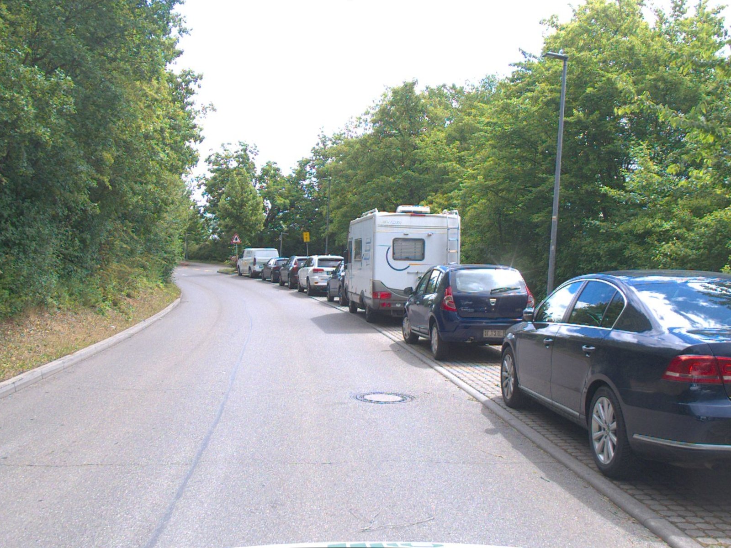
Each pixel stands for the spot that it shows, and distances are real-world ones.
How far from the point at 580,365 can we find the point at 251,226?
5346 cm

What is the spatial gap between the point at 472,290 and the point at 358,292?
9.27 m

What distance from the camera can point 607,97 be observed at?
1858cm

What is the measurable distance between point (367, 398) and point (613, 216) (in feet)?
38.0

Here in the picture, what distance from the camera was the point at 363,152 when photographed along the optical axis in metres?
47.0

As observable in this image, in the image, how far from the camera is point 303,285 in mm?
35167

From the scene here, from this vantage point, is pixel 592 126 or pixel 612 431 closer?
pixel 612 431

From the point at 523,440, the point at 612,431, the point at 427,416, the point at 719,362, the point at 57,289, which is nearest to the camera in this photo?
the point at 719,362

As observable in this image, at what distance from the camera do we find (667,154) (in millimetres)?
18679

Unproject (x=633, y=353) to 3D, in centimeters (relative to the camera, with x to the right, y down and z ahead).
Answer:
(192, 54, 534)

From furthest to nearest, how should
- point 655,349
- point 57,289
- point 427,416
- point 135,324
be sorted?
point 135,324
point 57,289
point 427,416
point 655,349

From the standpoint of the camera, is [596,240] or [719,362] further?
[596,240]

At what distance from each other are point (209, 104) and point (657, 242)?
1411 cm

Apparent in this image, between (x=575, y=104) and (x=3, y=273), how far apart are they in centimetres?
1382

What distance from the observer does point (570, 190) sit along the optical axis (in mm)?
18639

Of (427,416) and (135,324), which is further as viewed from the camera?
(135,324)

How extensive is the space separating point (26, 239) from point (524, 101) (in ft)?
46.9

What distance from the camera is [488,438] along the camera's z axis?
6814 mm

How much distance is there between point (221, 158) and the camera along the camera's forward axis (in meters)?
73.8

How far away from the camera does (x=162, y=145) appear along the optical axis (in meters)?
18.5

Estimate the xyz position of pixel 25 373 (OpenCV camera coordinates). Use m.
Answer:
(-4.40, 1.23, 9.47)

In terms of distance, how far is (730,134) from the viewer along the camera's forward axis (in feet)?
35.2

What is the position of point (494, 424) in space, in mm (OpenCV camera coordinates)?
(1272, 1413, 7310)
